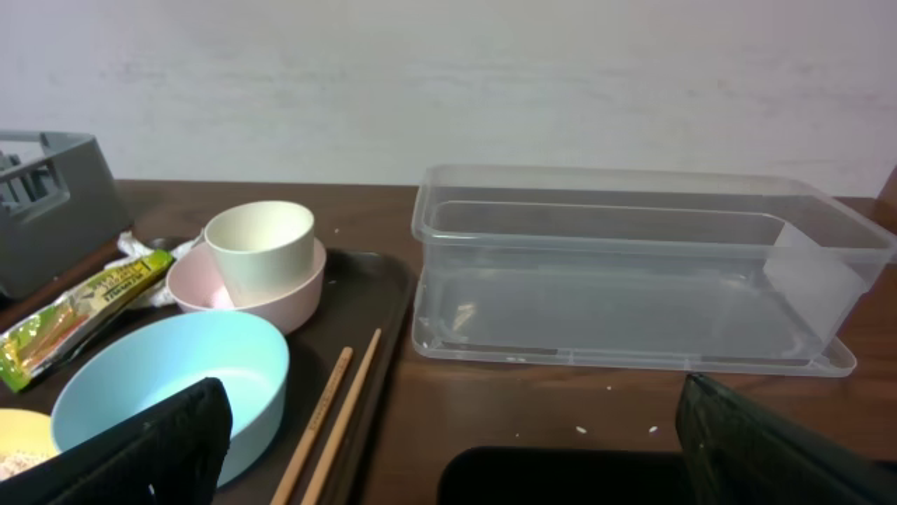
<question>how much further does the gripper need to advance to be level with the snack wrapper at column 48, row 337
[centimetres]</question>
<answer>About 19.2 centimetres.</answer>
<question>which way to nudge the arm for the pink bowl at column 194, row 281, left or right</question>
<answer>From what I can see, left.</answer>
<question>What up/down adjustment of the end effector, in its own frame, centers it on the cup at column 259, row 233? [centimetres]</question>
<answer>The gripper should go 6.3 centimetres down.</answer>
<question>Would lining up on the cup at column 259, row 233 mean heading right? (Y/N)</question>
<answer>N</answer>
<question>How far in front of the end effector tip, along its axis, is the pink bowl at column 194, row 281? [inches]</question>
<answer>The pink bowl at column 194, row 281 is 9.4 inches ahead.</answer>
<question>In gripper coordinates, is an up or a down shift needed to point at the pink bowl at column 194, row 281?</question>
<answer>Shift down.</answer>
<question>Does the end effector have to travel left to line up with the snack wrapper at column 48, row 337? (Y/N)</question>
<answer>Y</answer>
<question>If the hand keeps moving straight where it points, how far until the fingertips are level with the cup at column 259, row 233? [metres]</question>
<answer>0.252 metres.</answer>
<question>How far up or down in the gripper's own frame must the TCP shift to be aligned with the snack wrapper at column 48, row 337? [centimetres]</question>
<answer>Move 11.8 centimetres down.</answer>
